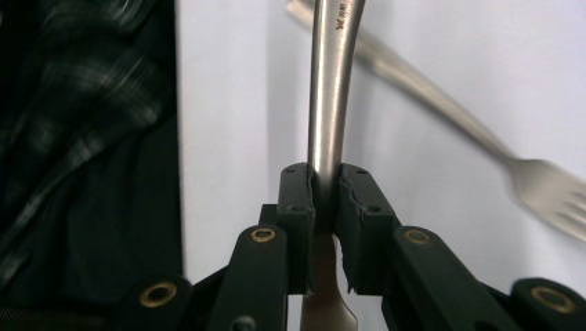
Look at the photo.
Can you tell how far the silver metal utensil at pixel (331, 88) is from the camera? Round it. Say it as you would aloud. nine centimetres
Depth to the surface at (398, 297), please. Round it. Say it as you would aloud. seven centimetres
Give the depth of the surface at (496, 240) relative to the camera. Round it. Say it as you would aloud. fourteen centimetres
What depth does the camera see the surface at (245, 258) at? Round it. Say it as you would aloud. six centimetres
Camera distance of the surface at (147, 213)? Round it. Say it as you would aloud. twenty-one centimetres
